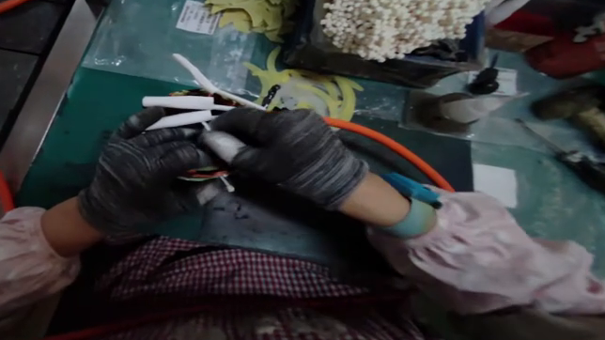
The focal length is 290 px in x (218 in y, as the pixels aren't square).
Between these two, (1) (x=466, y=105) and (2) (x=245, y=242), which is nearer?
(2) (x=245, y=242)

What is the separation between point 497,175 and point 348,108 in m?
0.208

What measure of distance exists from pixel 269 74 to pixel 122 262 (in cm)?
37.9

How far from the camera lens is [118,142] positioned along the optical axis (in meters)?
0.213

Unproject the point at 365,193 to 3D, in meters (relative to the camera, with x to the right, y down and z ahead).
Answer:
(0.041, 0.020, 0.248)

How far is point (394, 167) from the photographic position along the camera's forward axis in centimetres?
41.2

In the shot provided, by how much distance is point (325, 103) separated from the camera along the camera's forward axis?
0.386m

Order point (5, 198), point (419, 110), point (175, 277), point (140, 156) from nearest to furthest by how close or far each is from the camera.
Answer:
point (140, 156) → point (5, 198) → point (175, 277) → point (419, 110)

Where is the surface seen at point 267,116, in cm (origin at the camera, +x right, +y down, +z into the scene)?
(-2.3, -4.9, 20.8)

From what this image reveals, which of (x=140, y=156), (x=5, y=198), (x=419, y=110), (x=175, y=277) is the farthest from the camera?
(x=419, y=110)

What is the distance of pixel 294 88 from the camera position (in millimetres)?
376

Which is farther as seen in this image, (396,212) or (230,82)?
(230,82)

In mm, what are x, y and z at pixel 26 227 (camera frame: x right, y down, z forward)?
(-225, 70, 198)

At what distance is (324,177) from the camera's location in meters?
0.224

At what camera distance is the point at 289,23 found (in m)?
0.378

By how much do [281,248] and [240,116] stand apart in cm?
21.6

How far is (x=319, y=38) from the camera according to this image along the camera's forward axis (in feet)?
1.007

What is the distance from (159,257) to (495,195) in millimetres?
434

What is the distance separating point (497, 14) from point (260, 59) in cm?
29.5

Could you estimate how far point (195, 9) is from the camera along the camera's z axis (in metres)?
0.333

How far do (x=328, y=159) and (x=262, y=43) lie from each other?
258 mm

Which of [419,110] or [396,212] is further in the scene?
[419,110]

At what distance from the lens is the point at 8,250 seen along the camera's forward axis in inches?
7.16
